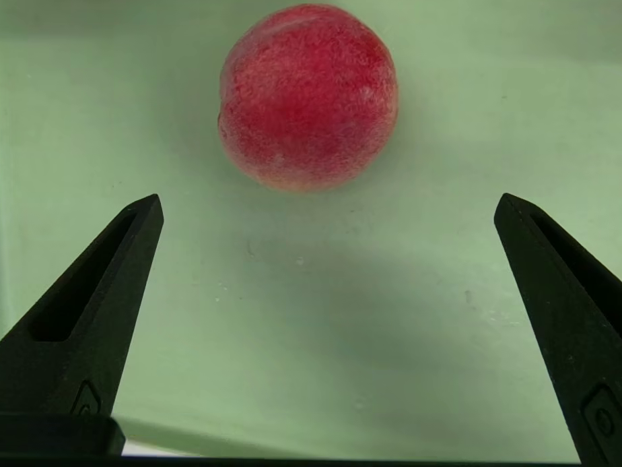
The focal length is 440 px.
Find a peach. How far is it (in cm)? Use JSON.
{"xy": [308, 77], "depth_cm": 14.0}
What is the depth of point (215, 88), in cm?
21.7
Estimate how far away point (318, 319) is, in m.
0.231
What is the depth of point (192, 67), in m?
0.217
